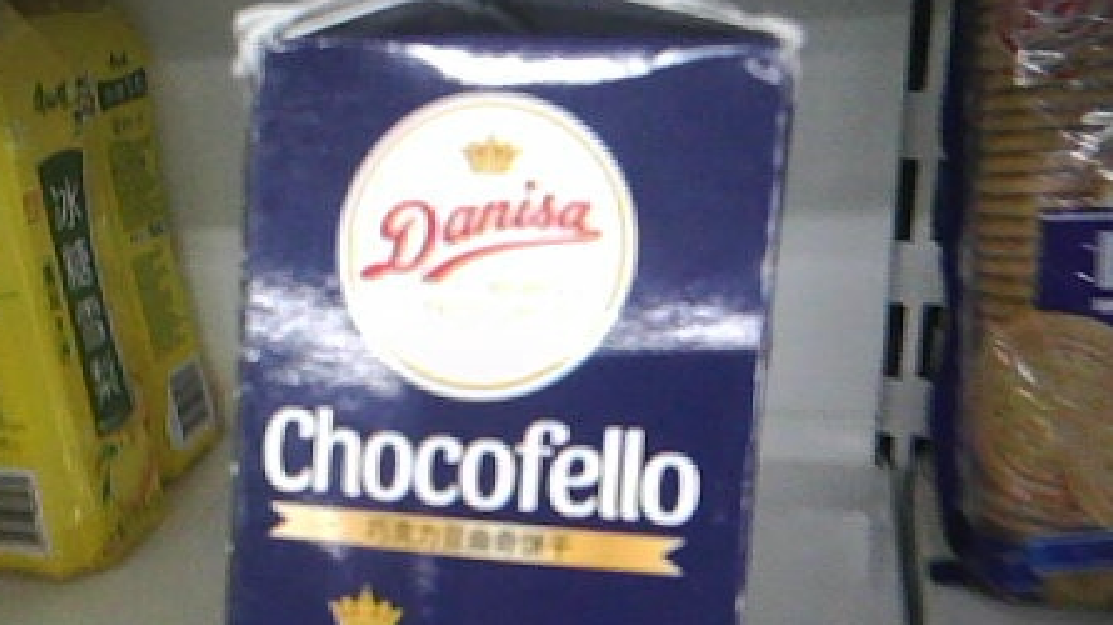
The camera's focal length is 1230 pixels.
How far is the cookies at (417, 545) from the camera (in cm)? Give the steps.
Real span ≈ 4.0 cm
Edges: (230, 541), (745, 554)
Span in pixels = sqrt((745 - 230)^2 + (554 - 541)^2) = 515 px
Distance from the camera = focal length * real span / span in pixels = 1230 * 4.0 / 515 = 9.6 cm
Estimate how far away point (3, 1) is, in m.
0.38
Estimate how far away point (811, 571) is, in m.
0.39
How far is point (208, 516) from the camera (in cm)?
45.3
